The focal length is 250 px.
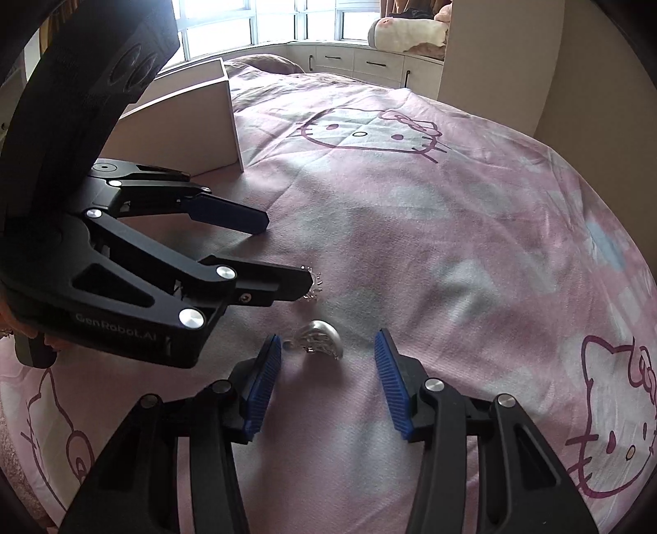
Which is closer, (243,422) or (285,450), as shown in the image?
(243,422)

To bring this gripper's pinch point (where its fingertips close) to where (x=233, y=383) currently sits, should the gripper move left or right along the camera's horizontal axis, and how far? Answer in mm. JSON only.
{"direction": "left", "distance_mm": 33}

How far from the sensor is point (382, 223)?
0.506ft

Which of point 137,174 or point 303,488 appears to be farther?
point 137,174

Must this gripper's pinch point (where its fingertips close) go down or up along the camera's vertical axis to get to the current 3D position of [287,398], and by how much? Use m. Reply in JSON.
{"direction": "down", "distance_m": 0.021}

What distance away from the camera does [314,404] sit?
0.102 metres

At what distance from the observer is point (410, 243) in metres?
0.143

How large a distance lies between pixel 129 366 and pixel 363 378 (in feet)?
0.440

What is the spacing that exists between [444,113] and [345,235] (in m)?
0.281

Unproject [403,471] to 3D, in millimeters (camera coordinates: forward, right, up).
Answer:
(78, 31, -83)

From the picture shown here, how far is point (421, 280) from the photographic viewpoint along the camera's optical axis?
0.129m

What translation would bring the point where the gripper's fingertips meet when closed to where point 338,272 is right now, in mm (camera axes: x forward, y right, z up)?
(11, 4, 37)

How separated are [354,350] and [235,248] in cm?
10.1

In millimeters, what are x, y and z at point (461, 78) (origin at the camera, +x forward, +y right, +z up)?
(581, 459, 672)

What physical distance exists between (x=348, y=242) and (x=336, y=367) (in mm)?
73

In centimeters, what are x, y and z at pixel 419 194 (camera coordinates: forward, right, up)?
(16.6, 6.5, 5.6)

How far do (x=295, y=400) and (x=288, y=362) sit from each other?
19 mm

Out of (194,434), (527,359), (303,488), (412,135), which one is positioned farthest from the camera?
(412,135)

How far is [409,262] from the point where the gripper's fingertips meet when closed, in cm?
6.2

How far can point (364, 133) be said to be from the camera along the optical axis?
8.99 inches

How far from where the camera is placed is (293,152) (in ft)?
0.734

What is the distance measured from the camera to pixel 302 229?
0.162 meters

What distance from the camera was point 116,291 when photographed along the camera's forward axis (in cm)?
5.5

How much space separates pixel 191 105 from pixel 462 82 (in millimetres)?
887

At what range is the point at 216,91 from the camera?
0.513 feet

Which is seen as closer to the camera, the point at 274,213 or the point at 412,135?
the point at 274,213

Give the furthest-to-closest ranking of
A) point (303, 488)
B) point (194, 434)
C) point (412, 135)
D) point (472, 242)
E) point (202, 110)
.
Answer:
point (412, 135) → point (202, 110) → point (472, 242) → point (303, 488) → point (194, 434)
